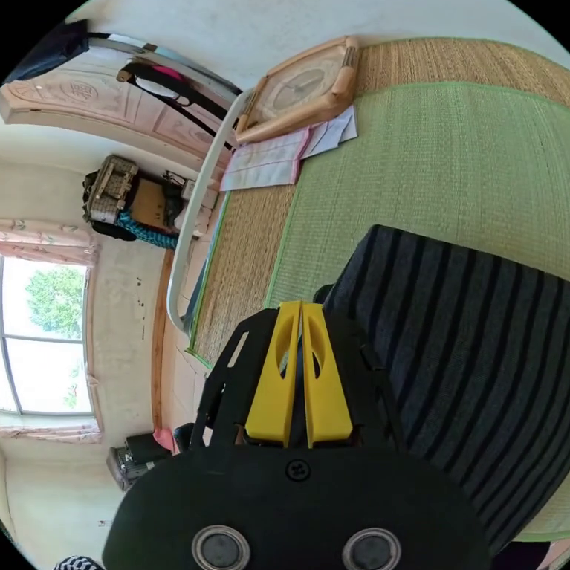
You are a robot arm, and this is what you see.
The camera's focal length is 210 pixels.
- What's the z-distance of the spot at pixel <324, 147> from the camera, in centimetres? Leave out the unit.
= 52.9
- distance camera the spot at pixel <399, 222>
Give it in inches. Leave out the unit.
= 14.7
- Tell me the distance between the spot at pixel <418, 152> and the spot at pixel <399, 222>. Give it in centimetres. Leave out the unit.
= 18.3
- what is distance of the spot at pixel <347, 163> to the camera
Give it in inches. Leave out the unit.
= 18.8
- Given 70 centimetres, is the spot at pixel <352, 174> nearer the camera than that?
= yep
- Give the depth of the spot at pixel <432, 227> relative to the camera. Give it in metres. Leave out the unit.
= 0.326
